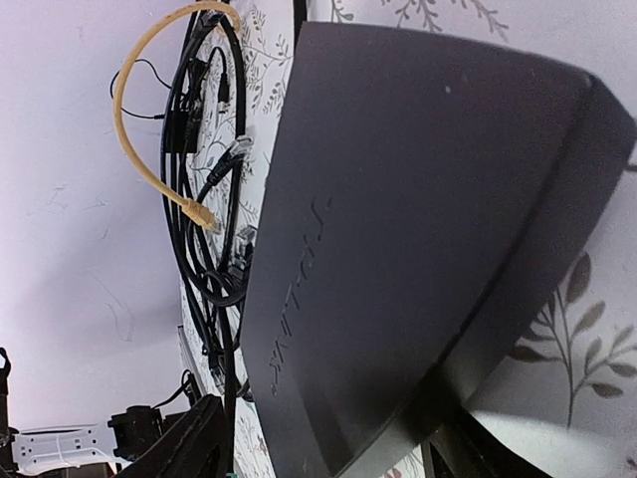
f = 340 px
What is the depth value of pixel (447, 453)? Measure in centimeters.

Depth: 7.4 cm.

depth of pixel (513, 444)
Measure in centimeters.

Looks like 6.8 cm.

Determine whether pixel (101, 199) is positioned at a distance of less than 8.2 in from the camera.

No.

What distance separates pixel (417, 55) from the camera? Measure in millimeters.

55 mm, roughly.

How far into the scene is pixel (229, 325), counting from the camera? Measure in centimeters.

It's roughly 26.6 cm from the lens.

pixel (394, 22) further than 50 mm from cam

Yes.

